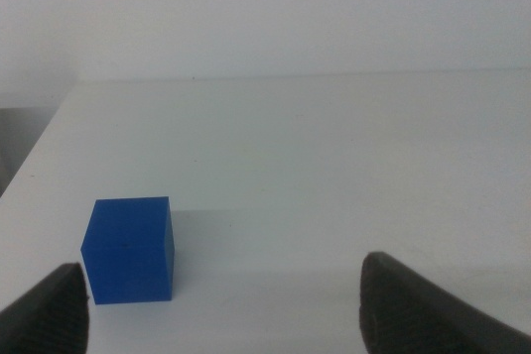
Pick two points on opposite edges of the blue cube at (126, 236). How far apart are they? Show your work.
Real size ≈ 6.7 cm
Edge pixels: (125, 198), (130, 301)
Size in pixels = √((130 - 125)² + (301 - 198)²) = 103 px
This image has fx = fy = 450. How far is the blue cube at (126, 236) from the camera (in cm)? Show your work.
Distance = focal length × real size / size in pixels = 450 × 6.7 / 103 = 29.3 cm
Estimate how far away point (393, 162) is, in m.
0.425
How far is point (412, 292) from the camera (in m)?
0.092
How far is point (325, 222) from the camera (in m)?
0.357
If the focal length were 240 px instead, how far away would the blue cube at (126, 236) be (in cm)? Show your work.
Distance = focal length × real size / size in pixels = 240 × 6.7 / 103 = 15.6 cm
